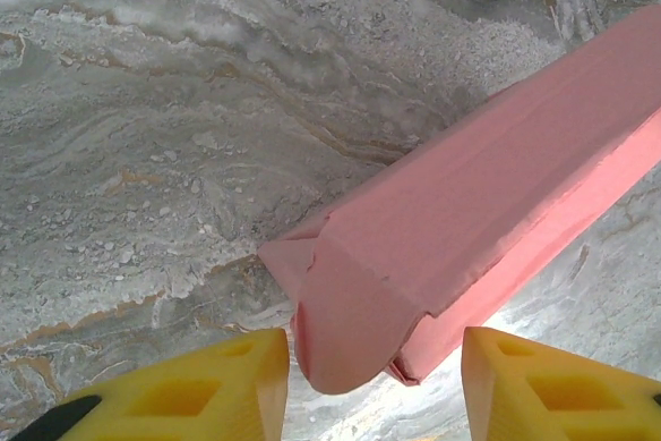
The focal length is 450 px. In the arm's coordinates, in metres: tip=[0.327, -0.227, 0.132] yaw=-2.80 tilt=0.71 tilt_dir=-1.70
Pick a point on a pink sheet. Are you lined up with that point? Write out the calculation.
Pink sheet: pixel (409, 262)
Where the gripper would land if lowered straight down: (374, 353)
Error right in the picture ~ 0.003 m
Error up in the picture ~ 0.019 m
Picture right, in the arm's axes = (cos(yaw), sin(yaw)) = (cos(-2.80), sin(-2.80)) = (-0.942, -0.335)
Picture up, in the arm's axes = (-sin(yaw), cos(yaw)) = (0.335, -0.942)
Move = error right * picture right + error up * picture up = 0.003 * (-0.942, -0.335) + 0.019 * (0.335, -0.942) = (0.004, -0.019) m
Target = tip + move = (0.327, -0.227) + (0.004, -0.019) = (0.331, -0.246) m
Length of the move = sqrt(0.004**2 + (-0.019)**2) = 0.019 m
Lined up (within 0.02 m)? 0.019 < 0.02, so yes
